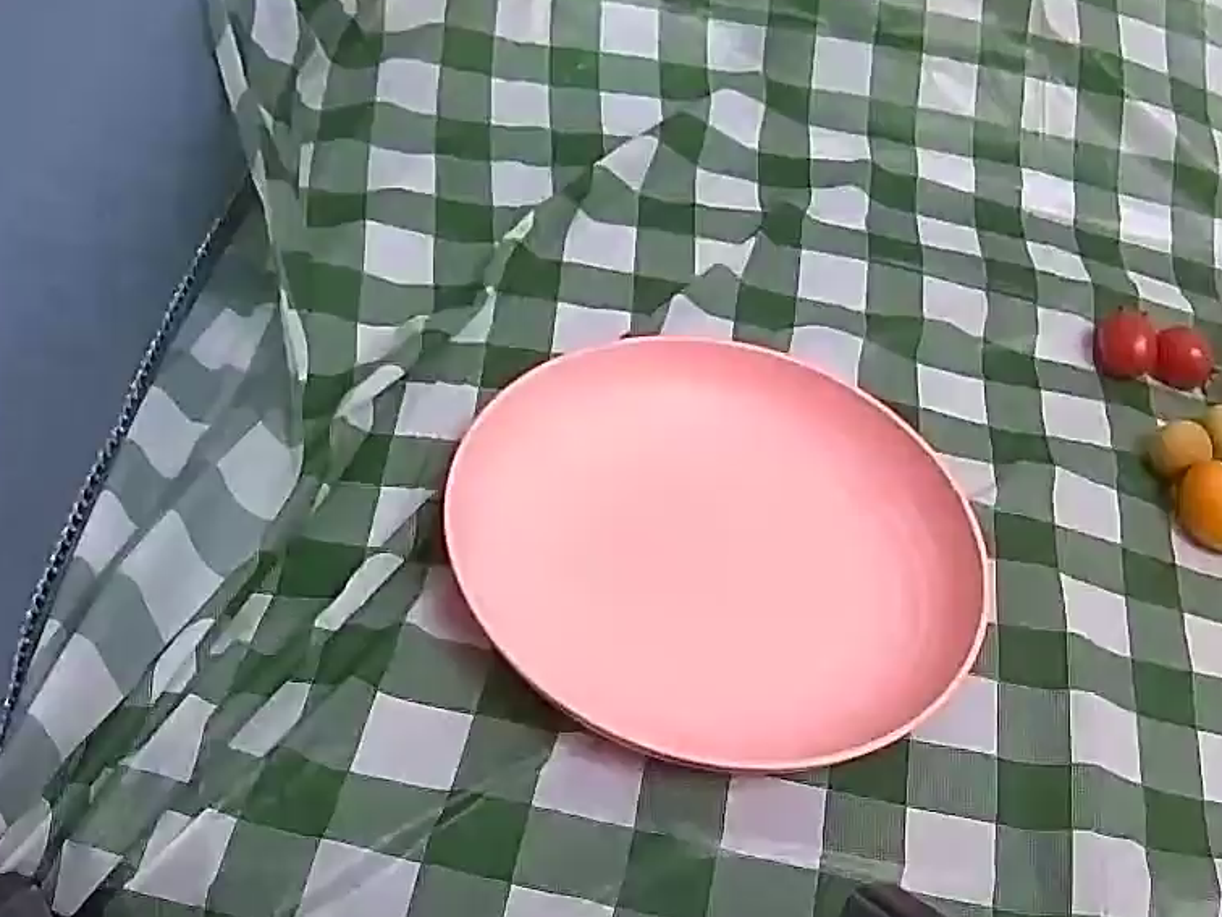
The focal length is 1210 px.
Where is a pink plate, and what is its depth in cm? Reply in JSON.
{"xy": [703, 545], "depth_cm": 43.7}
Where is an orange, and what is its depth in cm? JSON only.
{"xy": [1214, 502], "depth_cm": 43.6}
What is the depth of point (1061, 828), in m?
0.369
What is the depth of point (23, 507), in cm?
35.7
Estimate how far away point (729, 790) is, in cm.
38.2
